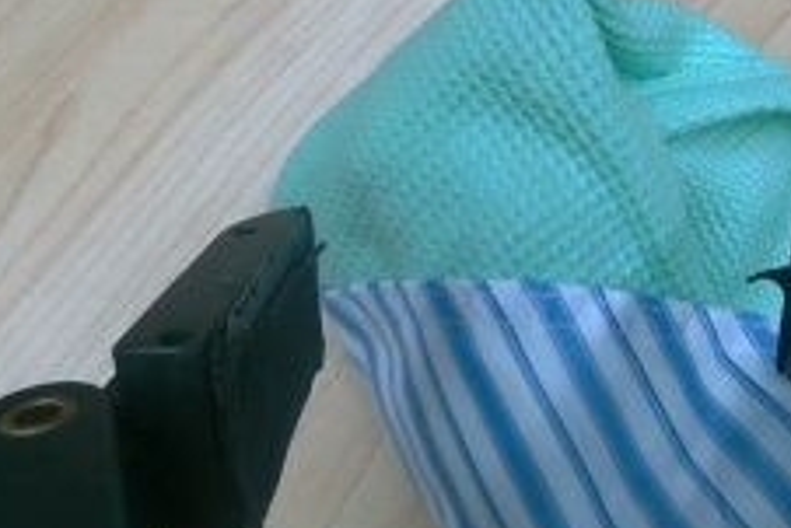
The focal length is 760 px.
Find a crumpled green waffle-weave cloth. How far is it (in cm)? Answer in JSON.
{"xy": [579, 131], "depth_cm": 12.0}
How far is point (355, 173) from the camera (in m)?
0.13
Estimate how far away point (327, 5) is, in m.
0.18
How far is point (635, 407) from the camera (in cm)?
11.5
